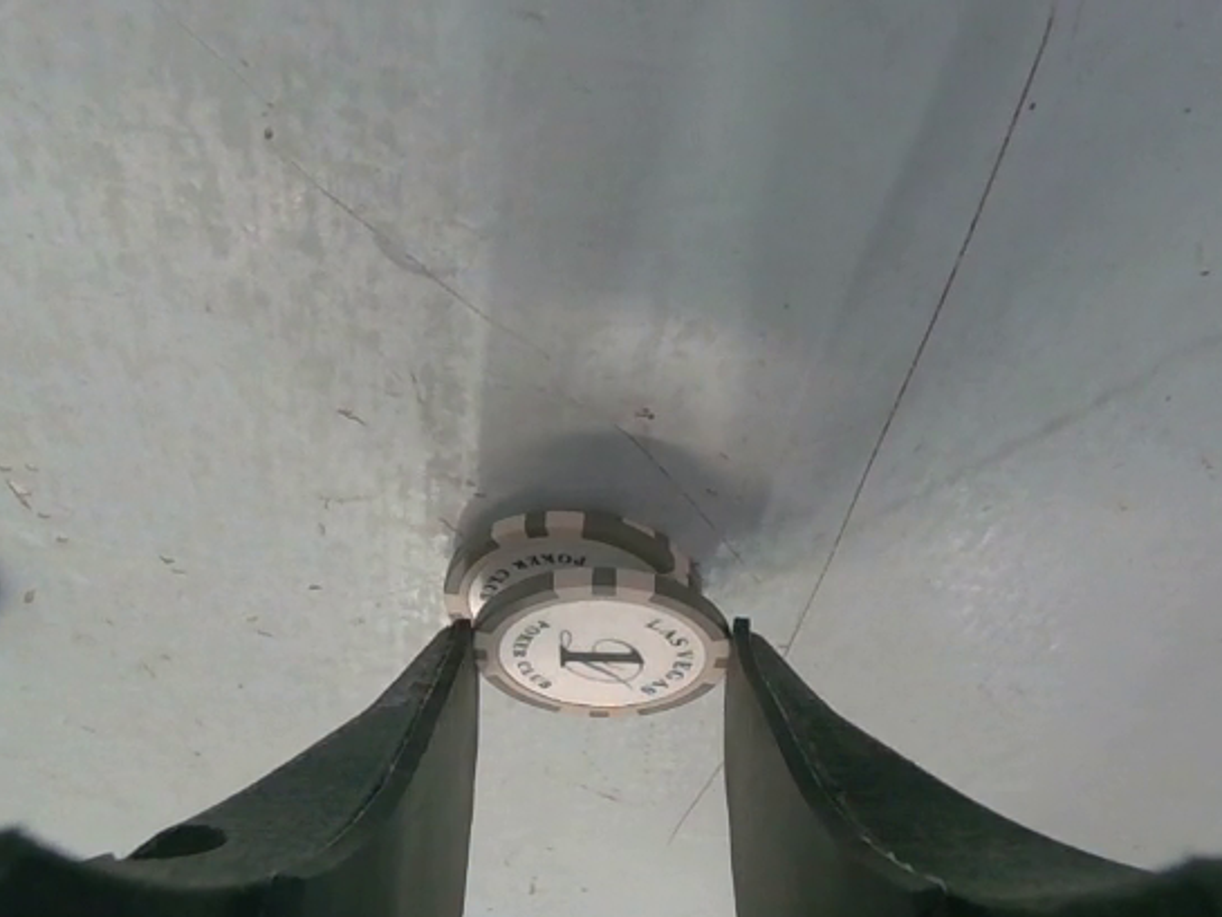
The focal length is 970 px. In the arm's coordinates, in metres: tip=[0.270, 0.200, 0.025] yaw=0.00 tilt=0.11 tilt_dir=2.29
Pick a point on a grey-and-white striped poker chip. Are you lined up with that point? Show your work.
Grey-and-white striped poker chip: pixel (537, 543)
Going straight down, the gripper lands at: (603, 648)
Gap right in the image ≈ -0.010 m
Gap up in the image ≈ 0.014 m
Image right, in the arm's axes = (cos(yaw), sin(yaw)) = (cos(0.00), sin(0.00)) = (1.000, 0.000)
Image up, in the arm's axes = (-sin(yaw), cos(yaw)) = (0.000, 1.000)
Move = gap right × image right + gap up × image up = -0.010 × (1.000, 0.000) + 0.014 × (0.000, 1.000) = (-0.010, 0.014) m
Target = tip + move = (0.270, 0.200) + (-0.010, 0.014) = (0.260, 0.214) m
Length of the move = √((-0.010)² + 0.014²) = 0.017 m
Lined up (within 0.02 m)? 0.017 < 0.02, so yes
